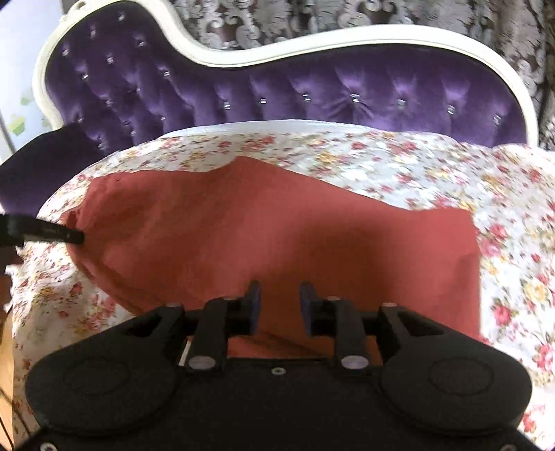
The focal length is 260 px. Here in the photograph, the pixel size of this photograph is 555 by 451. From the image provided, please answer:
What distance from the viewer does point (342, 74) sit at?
40.5 centimetres

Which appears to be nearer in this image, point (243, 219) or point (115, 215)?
point (243, 219)

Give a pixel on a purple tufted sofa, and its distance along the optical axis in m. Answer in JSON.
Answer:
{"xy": [312, 90], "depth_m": 0.444}

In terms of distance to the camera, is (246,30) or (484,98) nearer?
(484,98)

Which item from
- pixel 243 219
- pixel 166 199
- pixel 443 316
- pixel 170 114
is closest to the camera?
pixel 443 316

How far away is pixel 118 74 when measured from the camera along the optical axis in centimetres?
51.0

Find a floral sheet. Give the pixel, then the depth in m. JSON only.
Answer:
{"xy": [451, 166], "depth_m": 0.311}

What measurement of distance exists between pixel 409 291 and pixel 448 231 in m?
0.08

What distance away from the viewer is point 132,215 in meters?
0.31

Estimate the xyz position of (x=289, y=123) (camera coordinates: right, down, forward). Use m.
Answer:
(0.024, -0.202, 0.486)

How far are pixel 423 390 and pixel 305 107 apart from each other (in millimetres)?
505

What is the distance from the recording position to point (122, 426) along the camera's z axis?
0.03 m

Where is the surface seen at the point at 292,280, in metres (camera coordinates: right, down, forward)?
(0.012, 0.044, 0.203)

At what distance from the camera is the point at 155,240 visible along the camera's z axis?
0.27m

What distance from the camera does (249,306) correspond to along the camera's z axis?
3.77 inches

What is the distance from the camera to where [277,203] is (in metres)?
0.27

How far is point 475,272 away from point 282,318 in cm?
16.9

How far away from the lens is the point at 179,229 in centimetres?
27.3

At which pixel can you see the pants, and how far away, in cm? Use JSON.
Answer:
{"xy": [277, 236], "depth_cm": 23.9}

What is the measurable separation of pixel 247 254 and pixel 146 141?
1.835 ft
